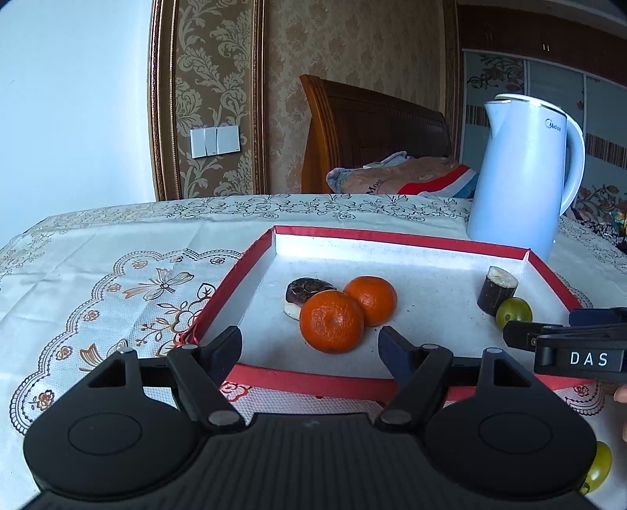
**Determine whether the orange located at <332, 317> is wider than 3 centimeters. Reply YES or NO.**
YES

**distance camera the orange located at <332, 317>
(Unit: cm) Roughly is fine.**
19 centimeters

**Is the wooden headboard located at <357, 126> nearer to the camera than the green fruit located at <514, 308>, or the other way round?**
the green fruit

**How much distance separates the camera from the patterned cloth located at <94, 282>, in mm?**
271 millimeters

